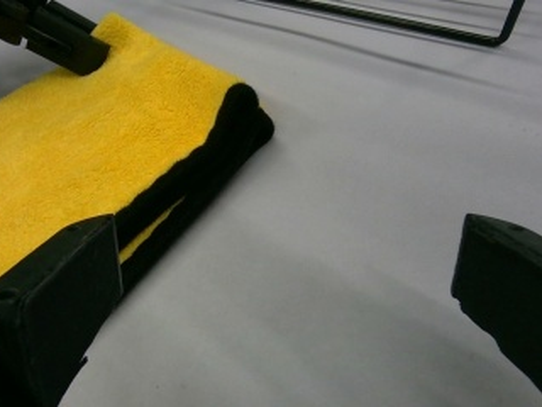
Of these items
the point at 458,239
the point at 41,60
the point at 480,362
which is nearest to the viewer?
the point at 480,362

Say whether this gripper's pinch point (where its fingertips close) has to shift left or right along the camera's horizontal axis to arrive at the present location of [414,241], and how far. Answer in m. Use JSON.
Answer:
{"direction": "right", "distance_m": 0.048}

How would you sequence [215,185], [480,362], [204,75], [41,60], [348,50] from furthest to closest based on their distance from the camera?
1. [41,60]
2. [348,50]
3. [204,75]
4. [215,185]
5. [480,362]

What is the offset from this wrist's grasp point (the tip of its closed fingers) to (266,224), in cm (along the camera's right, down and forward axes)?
(-0.5, 0.2, 3.7)

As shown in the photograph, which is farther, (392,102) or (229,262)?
(392,102)

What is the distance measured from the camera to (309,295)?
0.427 feet

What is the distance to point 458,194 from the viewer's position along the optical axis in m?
0.143

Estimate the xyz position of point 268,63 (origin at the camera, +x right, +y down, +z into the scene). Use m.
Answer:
(-0.002, -0.079, 0.208)

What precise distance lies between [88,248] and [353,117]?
0.443ft

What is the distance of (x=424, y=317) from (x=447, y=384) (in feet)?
0.064

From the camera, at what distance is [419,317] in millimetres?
120

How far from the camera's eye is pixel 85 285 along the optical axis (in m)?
0.071

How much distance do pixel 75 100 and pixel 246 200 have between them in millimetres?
118

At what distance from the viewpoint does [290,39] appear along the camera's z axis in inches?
8.50

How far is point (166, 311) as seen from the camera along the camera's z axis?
0.135 meters

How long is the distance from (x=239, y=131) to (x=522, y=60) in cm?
13.5

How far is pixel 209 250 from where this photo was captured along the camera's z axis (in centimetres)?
14.7

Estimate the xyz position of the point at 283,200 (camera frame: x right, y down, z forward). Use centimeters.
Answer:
(0.5, -0.1, 15.4)

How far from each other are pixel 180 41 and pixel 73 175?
0.121 m

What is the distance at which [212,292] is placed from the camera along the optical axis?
137 mm

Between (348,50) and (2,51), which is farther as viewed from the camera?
(2,51)

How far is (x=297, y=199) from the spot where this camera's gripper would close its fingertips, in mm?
42

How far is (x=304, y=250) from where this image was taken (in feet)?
0.460

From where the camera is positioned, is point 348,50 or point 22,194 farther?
point 348,50

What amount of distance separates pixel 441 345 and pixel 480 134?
0.090 meters

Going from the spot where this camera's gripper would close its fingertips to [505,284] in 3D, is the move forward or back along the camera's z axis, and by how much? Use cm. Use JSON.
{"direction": "back", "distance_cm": 3.6}

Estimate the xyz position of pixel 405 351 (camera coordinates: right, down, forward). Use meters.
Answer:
(0.041, 0.046, 0.115)
